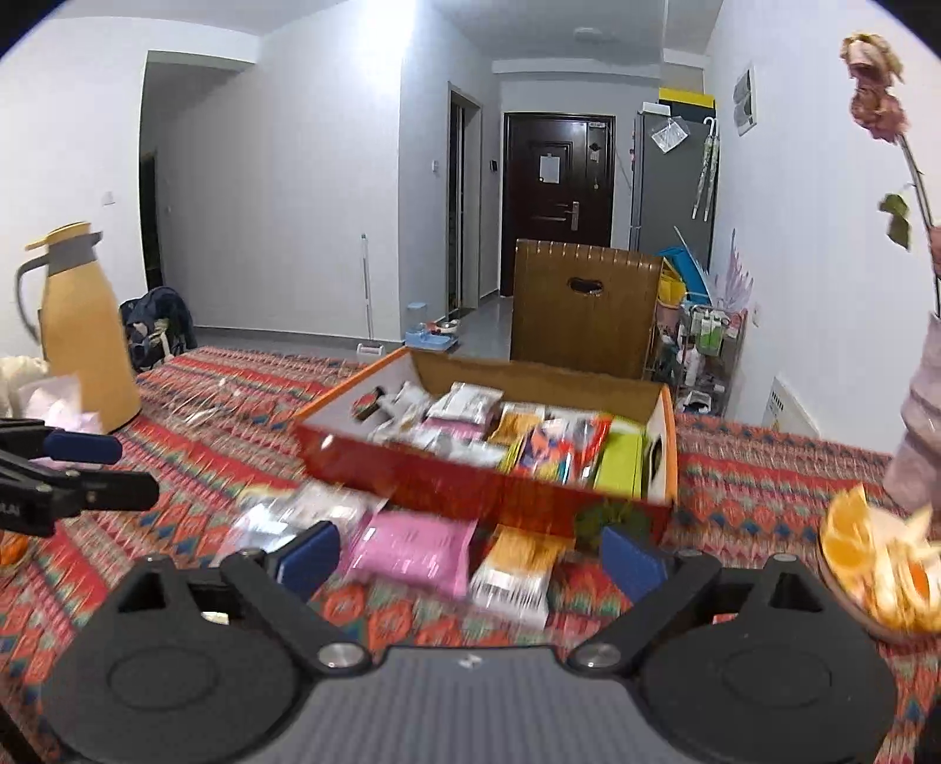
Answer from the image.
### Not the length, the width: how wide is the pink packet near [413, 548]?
Approximately 83 mm

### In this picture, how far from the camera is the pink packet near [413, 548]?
Approximately 307 mm

